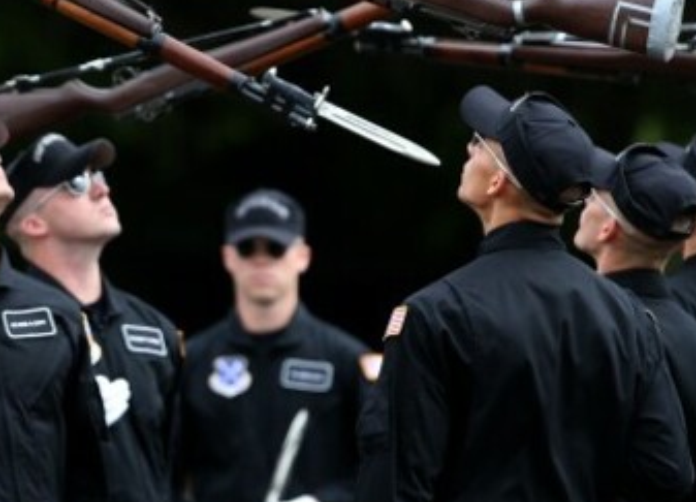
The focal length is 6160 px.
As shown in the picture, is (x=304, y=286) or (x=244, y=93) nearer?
(x=244, y=93)

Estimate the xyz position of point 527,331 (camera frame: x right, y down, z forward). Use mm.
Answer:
(410, 184, 14081)

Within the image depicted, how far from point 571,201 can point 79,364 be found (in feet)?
9.11

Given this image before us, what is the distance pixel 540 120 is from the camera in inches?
566

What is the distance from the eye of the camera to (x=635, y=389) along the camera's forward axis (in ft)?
47.9

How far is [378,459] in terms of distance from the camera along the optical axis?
45.7ft

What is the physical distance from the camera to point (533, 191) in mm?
14339

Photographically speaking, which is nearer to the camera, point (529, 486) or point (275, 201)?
point (529, 486)

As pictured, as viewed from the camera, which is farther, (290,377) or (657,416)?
(290,377)

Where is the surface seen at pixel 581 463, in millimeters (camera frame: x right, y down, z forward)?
(542, 494, 14325)

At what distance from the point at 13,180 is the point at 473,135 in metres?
4.73

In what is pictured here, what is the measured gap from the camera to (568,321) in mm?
14255

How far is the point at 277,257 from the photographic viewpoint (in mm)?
20734

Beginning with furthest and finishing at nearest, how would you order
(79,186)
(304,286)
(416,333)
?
(304,286)
(79,186)
(416,333)

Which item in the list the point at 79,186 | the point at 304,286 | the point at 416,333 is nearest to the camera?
the point at 416,333

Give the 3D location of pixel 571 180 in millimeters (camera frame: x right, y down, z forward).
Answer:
(517, -163, 14302)

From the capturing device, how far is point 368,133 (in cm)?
1421

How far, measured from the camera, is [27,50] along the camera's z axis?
40.4 meters

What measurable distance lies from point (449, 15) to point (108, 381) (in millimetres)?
5315

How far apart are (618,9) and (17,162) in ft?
21.9

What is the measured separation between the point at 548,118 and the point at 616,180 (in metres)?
1.74

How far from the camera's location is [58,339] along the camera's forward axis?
16831mm

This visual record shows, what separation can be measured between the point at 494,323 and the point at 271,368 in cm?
650
